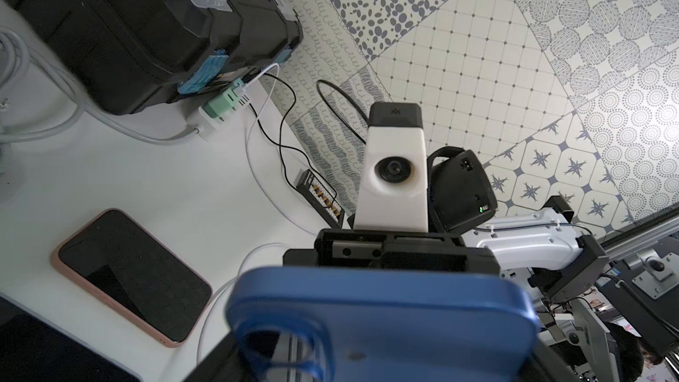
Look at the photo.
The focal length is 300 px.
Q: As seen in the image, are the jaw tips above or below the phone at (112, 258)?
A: below
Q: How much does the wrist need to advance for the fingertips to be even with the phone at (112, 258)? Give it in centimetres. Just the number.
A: 16.6
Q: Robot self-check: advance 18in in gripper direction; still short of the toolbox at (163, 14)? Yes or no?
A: no
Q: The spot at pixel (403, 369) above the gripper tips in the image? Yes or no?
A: no
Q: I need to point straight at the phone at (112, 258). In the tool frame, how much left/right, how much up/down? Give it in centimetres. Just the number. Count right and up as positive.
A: -27.2, -13.9
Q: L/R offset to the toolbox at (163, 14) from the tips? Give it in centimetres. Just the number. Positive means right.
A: -24.1
